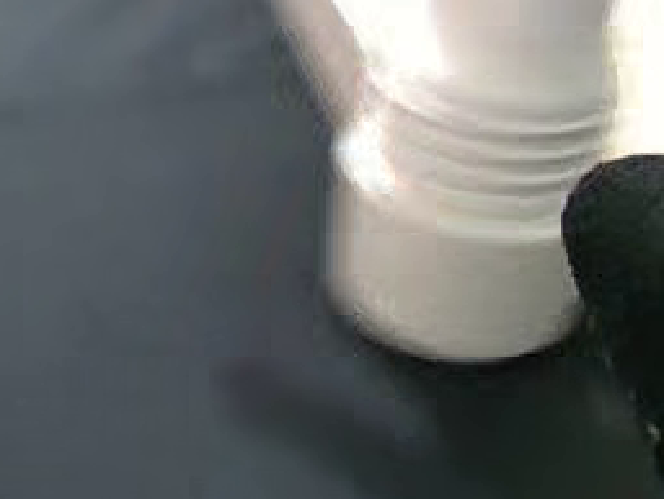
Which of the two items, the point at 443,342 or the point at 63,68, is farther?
the point at 63,68

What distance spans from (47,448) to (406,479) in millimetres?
73

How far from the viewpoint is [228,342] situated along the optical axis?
24.3 cm

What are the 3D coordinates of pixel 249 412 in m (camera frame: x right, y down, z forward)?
(-0.018, 0.035, 0.228)

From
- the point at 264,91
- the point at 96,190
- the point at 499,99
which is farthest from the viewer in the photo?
the point at 264,91

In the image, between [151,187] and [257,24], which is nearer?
[151,187]

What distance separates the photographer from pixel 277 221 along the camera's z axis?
0.925 feet

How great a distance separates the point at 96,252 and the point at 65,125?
60mm

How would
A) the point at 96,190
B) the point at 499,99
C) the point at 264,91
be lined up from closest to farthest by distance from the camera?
1. the point at 499,99
2. the point at 96,190
3. the point at 264,91

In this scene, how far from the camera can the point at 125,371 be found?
232 millimetres

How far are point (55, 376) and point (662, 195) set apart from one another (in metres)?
0.163

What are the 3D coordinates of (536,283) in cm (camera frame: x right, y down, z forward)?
(4.3, 0.7, 23.5)

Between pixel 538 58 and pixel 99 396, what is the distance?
0.375ft

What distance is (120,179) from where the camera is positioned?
0.943ft

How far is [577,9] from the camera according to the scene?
0.202 metres

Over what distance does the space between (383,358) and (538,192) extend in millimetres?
54

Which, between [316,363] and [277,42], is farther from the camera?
[277,42]

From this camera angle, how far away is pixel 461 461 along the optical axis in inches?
8.94

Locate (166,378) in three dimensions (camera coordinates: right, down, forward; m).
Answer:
(-0.036, 0.028, 0.232)

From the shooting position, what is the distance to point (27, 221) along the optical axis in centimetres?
26.7

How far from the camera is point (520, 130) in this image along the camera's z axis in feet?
0.696

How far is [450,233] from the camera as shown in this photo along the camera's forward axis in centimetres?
22.5

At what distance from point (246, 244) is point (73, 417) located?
0.236ft
